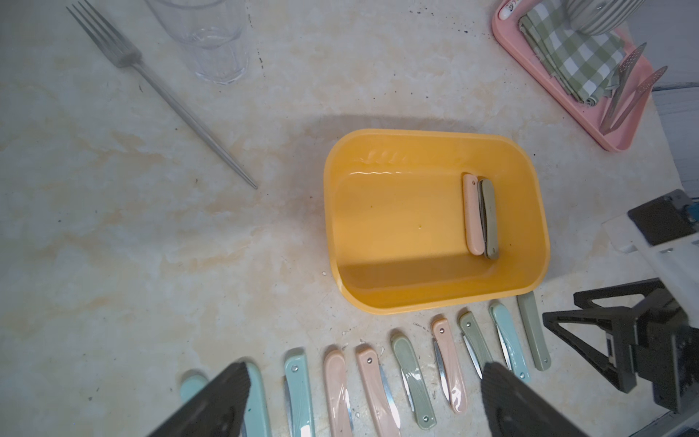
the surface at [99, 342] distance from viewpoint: 215 mm
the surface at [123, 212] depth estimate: 233 mm
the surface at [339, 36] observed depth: 318 mm
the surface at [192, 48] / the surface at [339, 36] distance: 179 mm
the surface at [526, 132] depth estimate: 370 mm
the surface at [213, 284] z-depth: 242 mm
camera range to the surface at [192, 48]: 224 mm
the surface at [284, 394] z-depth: 243 mm
